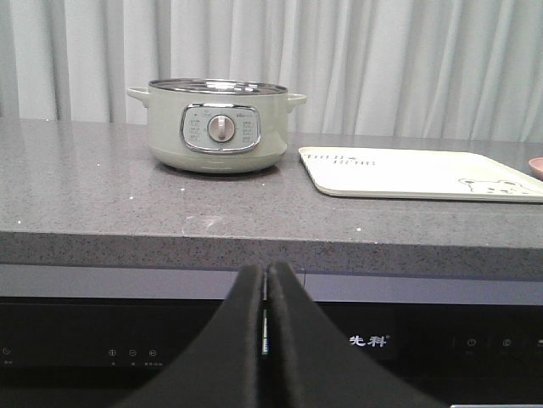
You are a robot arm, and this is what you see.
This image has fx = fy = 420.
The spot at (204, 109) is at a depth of 61.7 cm.
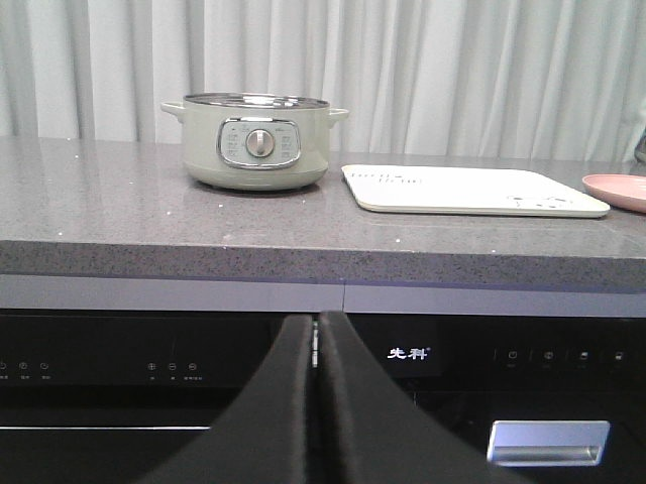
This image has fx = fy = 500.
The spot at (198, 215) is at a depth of 66.5 cm.
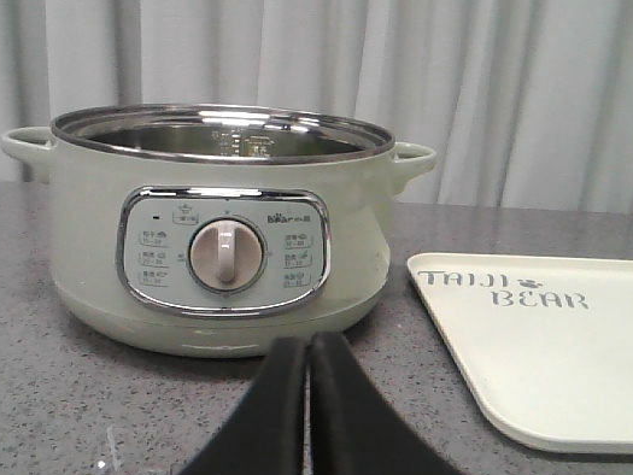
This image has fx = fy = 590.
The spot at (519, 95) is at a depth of 77.0 cm.
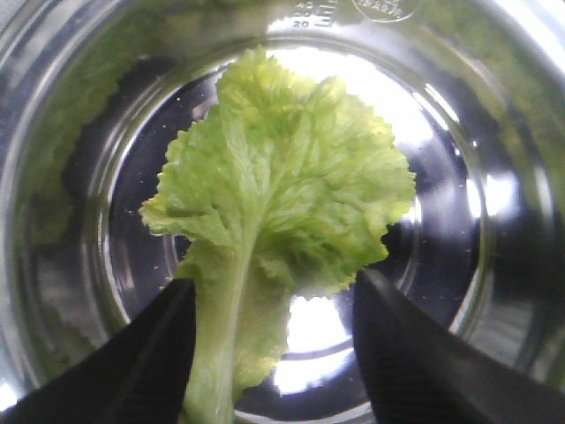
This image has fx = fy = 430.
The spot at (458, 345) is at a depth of 8.3 cm.
